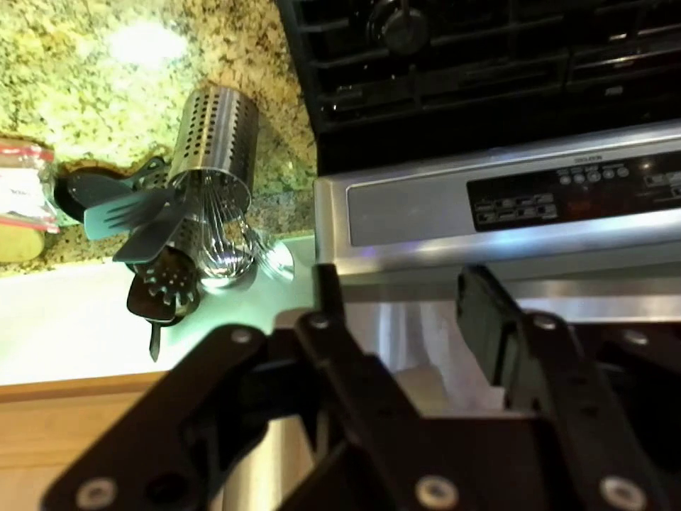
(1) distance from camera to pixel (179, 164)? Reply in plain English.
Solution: Approximately 70 cm.
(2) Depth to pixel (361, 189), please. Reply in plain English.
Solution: Around 77 cm.
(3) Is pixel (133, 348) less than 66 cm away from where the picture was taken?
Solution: no
